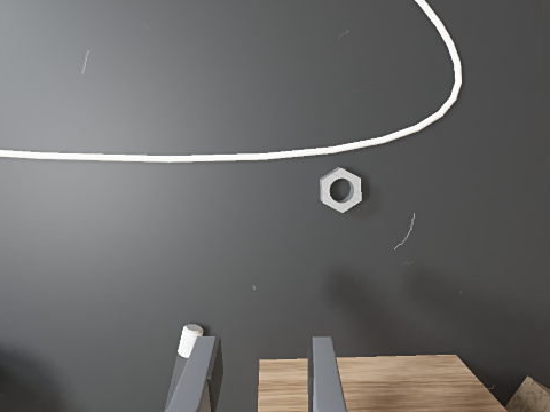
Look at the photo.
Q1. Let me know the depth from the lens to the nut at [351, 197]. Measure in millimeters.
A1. 217

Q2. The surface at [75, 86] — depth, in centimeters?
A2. 21.7

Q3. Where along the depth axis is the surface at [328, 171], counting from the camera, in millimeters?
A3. 224

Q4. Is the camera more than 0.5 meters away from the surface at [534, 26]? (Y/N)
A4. N

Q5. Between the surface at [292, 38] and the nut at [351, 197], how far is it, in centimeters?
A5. 8.3

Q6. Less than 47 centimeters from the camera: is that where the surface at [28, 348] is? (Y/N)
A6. Y

